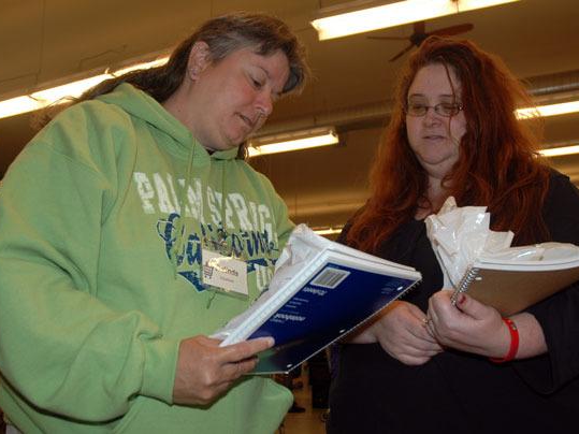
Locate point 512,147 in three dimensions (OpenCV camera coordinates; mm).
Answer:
(612, -190, 1489)

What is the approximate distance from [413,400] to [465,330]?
0.31 meters

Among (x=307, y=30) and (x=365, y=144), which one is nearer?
(x=307, y=30)

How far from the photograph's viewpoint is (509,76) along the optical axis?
1.68 metres

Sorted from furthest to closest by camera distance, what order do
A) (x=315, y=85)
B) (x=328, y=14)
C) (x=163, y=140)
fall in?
(x=315, y=85)
(x=328, y=14)
(x=163, y=140)

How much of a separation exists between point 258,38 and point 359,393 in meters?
1.01

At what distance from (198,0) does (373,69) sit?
9.10 ft

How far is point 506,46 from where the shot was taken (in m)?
7.14

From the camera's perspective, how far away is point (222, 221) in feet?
4.78

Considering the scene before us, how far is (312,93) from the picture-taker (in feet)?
28.3

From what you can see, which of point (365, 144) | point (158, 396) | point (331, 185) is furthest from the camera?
point (331, 185)

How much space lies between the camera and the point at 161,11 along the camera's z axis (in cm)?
638

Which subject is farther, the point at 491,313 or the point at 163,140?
the point at 163,140

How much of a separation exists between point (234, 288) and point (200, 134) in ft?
1.49

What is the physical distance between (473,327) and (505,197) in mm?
427

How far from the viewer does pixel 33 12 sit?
258 inches

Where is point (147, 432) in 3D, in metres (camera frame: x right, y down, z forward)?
(-0.29, 0.44, 1.14)

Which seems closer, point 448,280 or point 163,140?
point 448,280

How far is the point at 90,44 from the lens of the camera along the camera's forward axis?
7159 millimetres

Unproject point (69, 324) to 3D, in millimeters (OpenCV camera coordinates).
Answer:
(-385, 189, 974)

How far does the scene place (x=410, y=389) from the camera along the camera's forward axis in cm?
131

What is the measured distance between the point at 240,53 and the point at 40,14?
19.9 ft

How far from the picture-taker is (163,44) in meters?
6.95
